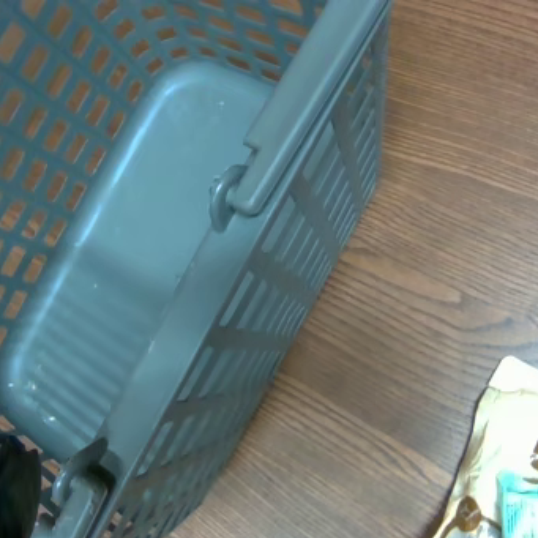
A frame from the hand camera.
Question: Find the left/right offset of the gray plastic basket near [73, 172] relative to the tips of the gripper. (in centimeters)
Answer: left by 17.4 centimeters

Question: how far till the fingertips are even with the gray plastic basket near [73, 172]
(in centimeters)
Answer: 36.3 centimeters

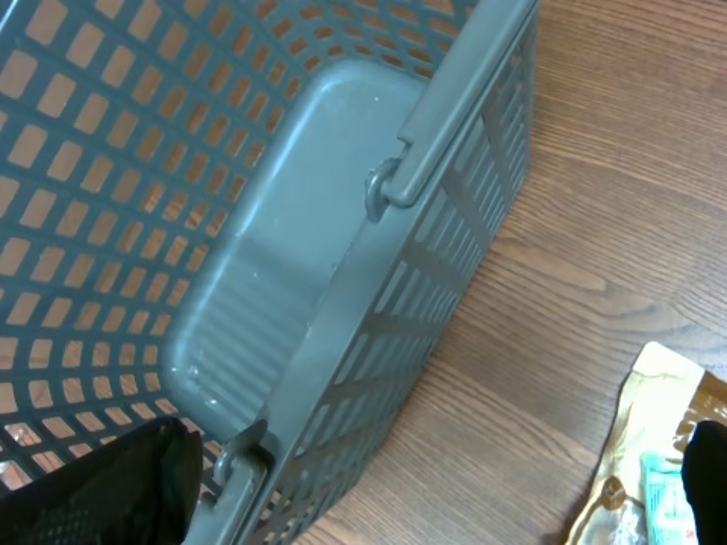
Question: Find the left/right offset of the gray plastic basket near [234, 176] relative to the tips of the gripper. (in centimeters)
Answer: left by 17.7 centimeters

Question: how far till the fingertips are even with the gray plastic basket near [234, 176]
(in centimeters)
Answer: 36.5 centimeters

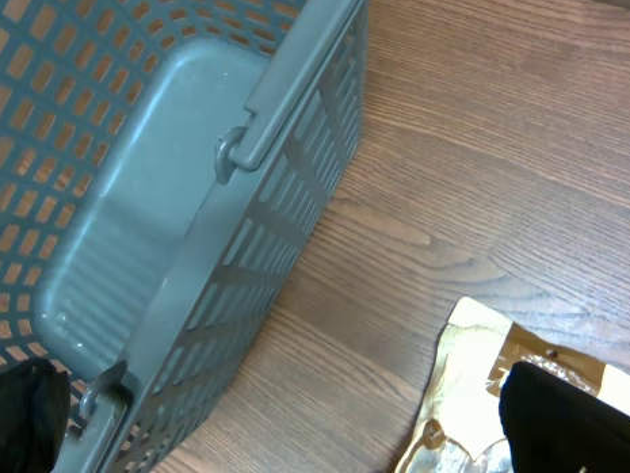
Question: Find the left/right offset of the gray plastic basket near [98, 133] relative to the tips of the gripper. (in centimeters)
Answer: left by 17.5 centimeters

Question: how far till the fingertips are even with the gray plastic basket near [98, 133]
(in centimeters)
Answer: 36.3 centimeters

